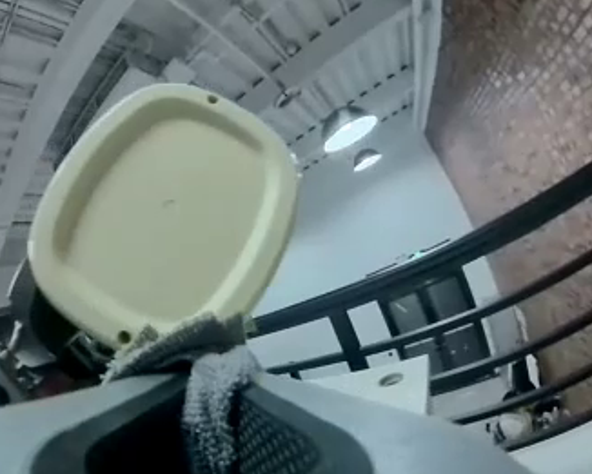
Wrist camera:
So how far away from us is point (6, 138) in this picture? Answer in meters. approx. 1.4 metres
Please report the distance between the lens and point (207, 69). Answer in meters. approx. 2.2 metres
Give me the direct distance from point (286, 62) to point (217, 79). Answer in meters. approx. 0.8 metres
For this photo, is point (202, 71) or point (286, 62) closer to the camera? point (202, 71)
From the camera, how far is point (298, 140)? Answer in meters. approx. 4.6 metres
